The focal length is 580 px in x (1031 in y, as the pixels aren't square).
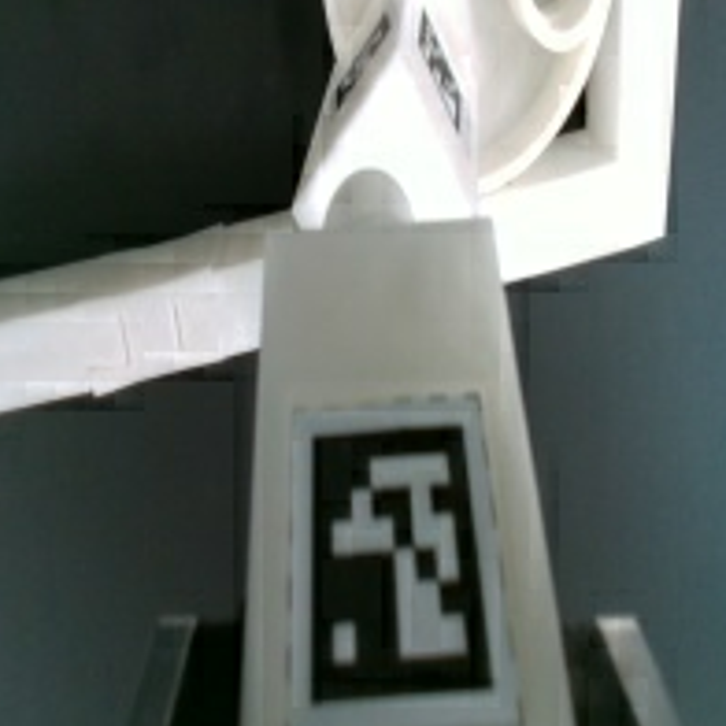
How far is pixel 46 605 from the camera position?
0.283m

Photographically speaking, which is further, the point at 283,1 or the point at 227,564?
the point at 227,564

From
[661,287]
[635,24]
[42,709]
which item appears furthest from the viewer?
[42,709]

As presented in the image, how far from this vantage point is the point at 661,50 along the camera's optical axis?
0.206 meters

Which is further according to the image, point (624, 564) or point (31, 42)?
point (624, 564)

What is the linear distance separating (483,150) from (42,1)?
0.555 feet

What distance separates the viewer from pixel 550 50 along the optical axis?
0.720ft

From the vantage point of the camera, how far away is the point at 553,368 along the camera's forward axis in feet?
0.879

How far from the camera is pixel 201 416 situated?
0.862 ft

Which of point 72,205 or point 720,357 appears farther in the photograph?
point 720,357

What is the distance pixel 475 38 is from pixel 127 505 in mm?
192

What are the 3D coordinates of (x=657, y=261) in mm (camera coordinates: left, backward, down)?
(-129, -258, -25)

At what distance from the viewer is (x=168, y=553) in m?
0.280

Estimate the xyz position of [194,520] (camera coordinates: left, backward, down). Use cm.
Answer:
(7.9, -27.6, 4.2)

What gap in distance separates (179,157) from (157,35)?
0.089ft

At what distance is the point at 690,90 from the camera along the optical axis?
0.241m

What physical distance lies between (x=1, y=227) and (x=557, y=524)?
0.849 ft

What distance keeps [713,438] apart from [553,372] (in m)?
0.084

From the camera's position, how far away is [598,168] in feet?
0.704

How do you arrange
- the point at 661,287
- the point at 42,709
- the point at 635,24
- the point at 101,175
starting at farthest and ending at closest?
the point at 42,709
the point at 661,287
the point at 101,175
the point at 635,24

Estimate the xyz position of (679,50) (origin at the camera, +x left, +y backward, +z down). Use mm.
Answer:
(-127, -236, -71)

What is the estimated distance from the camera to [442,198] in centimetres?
15.1

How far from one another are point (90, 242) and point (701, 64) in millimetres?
253
